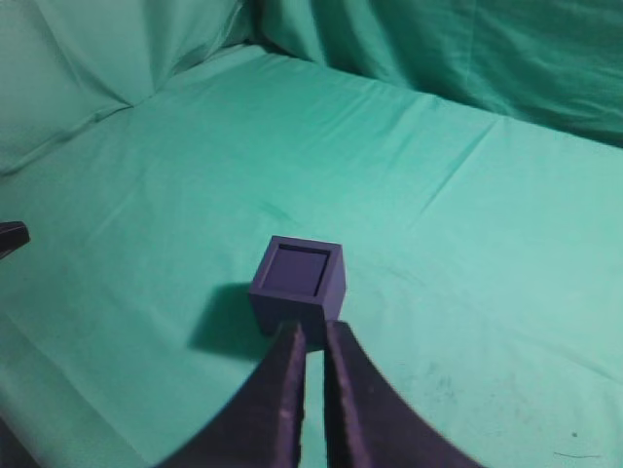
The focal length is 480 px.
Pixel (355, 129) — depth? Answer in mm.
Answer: approximately 794 mm
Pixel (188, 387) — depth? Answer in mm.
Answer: approximately 506 mm
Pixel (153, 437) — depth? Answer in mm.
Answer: approximately 473 mm
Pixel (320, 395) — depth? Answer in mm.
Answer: approximately 483 mm
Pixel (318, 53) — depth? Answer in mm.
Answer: approximately 960 mm
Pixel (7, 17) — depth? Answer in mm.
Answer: approximately 699 mm
